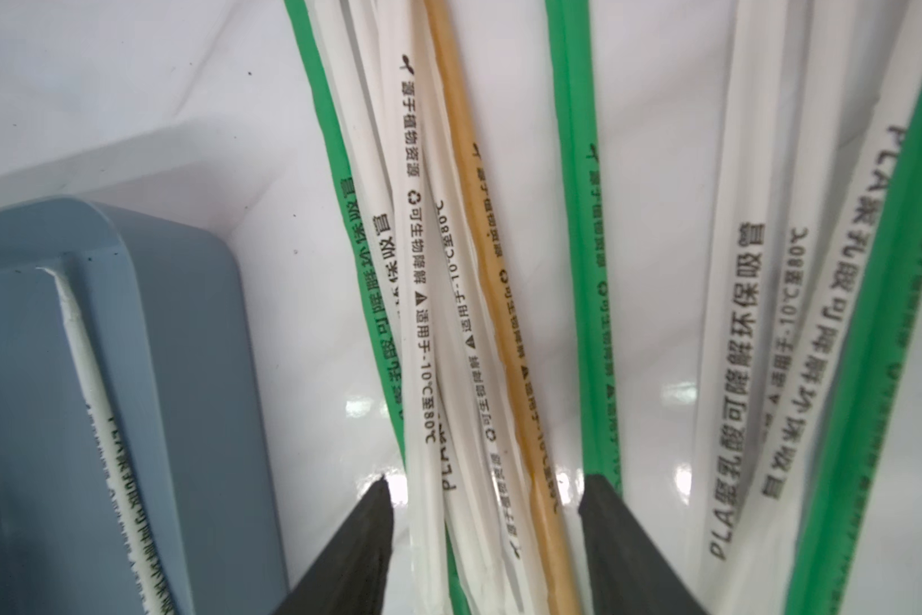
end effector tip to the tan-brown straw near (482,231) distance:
75 millimeters.
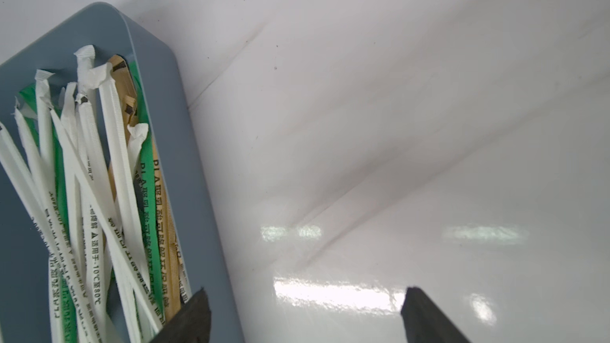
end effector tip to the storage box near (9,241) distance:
257 millimeters.
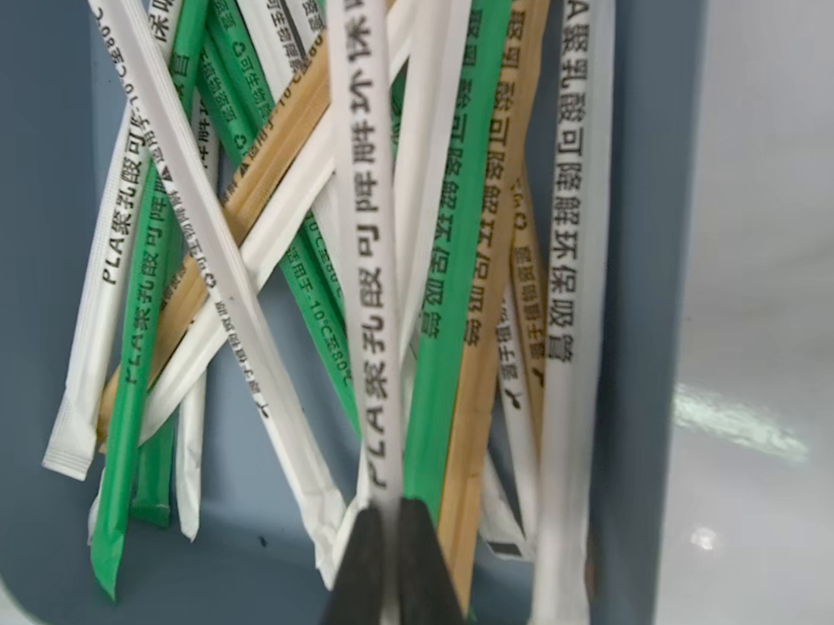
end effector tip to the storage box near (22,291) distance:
137 millimeters.
